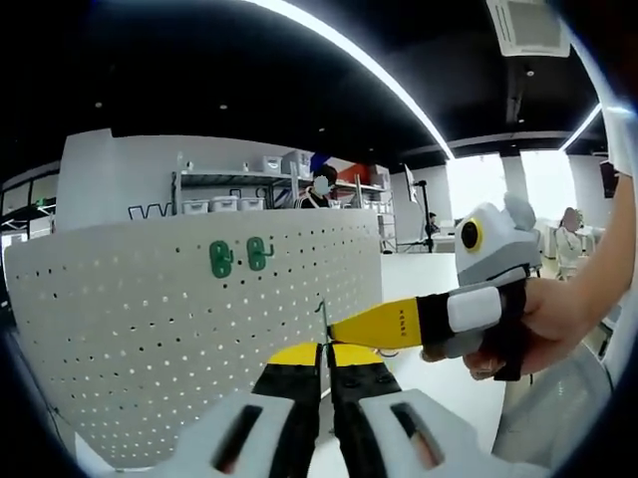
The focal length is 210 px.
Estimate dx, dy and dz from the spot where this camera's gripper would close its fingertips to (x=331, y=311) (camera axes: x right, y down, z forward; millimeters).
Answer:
(20, 74, 250)

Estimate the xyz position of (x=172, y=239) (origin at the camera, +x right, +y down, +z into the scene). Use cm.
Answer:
(-16.4, -0.5, 19.1)

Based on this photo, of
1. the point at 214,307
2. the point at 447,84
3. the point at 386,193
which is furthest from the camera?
the point at 386,193

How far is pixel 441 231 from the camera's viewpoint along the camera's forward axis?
3.526 meters

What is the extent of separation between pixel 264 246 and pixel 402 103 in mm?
3422

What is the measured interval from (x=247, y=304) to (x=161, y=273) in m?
0.119

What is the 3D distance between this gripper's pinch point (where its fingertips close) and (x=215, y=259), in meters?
0.165

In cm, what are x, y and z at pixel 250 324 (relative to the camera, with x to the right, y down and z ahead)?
(-9.6, 10.9, 25.9)

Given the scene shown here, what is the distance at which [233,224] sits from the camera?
0.246 meters

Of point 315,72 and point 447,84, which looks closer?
point 315,72

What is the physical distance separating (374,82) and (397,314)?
2956 mm

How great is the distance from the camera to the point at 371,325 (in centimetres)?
10.3

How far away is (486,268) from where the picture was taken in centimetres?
12.4

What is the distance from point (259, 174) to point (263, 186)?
0.638 m

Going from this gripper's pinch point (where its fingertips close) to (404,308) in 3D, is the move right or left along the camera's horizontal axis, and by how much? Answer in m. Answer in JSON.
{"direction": "right", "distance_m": 0.045}

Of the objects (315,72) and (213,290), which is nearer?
(213,290)

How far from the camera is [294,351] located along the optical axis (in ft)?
0.325

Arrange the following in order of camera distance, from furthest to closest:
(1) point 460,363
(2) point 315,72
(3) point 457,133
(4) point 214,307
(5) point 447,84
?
1. (3) point 457,133
2. (5) point 447,84
3. (2) point 315,72
4. (1) point 460,363
5. (4) point 214,307

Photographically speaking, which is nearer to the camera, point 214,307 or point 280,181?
point 214,307

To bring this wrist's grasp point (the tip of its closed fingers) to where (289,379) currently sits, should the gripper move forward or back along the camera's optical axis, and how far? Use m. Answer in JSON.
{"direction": "back", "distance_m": 0.051}

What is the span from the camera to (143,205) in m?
1.795

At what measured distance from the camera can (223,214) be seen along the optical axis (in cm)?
23.6

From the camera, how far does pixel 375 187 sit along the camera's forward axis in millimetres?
4188

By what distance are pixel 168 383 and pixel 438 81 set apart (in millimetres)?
3474

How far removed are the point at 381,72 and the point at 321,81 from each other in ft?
2.526

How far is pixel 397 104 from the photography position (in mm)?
2598

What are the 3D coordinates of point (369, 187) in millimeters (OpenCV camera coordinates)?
(937, -1103, 3995)
